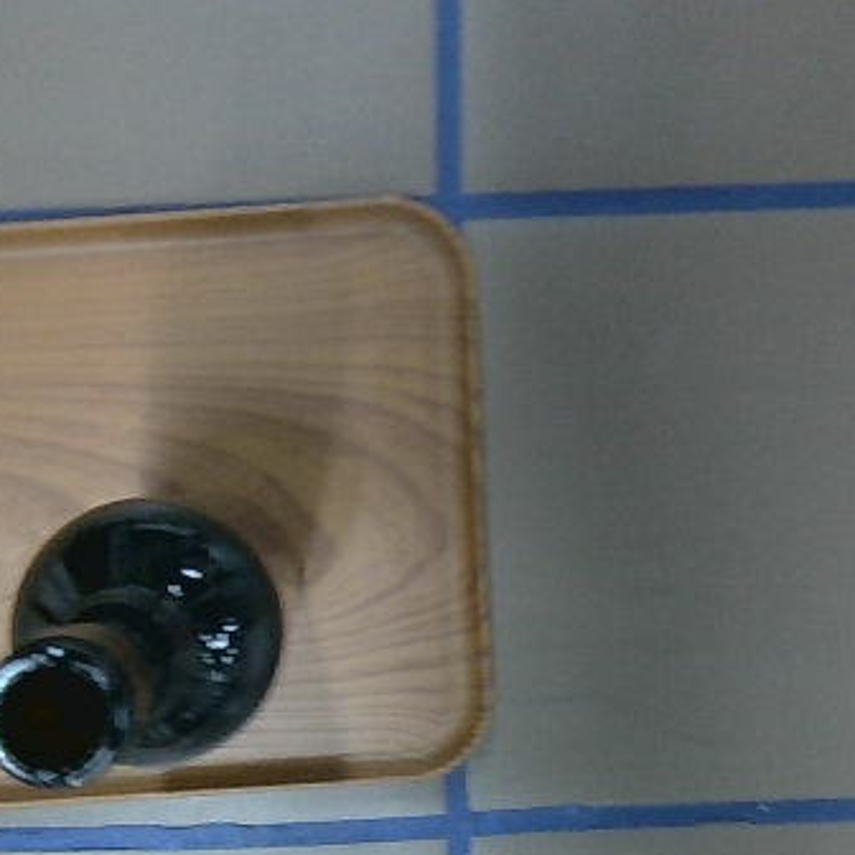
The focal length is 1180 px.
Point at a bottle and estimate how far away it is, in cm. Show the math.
Location: (148, 609)
Edges: (15, 611), (258, 702)
Size in the image = sqrt((258 - 15)^2 + (702 - 611)^2) = 259 px
Real size: about 8.2 cm
Distance from the camera = focal length * real size / size in the image = 1180 * 8.2 / 259 = 37.4 cm
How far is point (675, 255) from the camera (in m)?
0.45
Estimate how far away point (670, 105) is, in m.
0.44
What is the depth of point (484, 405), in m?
0.46
